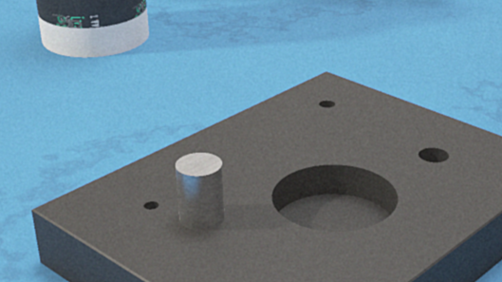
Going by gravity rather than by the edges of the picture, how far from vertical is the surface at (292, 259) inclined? roughly 90°
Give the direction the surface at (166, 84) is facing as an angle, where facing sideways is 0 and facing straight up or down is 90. roughly 90°
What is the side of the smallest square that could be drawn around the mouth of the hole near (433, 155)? roughly 1.1 centimetres
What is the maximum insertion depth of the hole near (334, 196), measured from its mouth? roughly 1.2 centimetres
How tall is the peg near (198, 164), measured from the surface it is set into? roughly 2.0 centimetres
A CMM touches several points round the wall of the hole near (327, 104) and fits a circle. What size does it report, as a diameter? roughly 0.7 centimetres
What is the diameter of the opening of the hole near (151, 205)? roughly 0.5 centimetres
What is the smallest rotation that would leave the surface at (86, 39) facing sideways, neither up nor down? roughly 0°
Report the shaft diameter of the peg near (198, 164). roughly 1.4 centimetres
